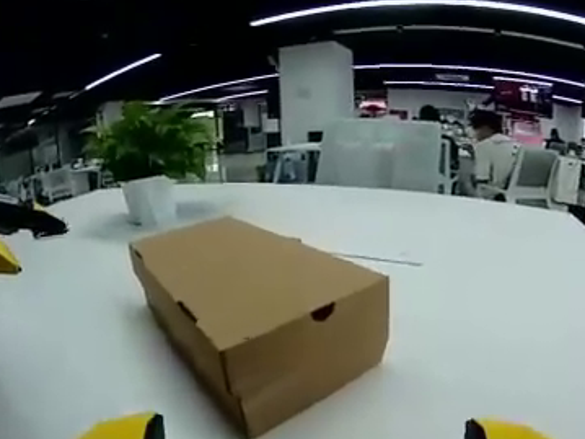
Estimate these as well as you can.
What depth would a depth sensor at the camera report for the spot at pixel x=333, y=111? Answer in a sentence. It's about 526.1 cm away.
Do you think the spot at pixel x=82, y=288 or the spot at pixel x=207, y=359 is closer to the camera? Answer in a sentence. I'd say the spot at pixel x=207, y=359.
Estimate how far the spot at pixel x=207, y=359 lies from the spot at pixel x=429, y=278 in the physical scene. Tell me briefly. Roughly 36.1 cm.
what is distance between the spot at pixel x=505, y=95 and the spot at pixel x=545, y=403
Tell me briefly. Roughly 343.5 cm in a straight line.
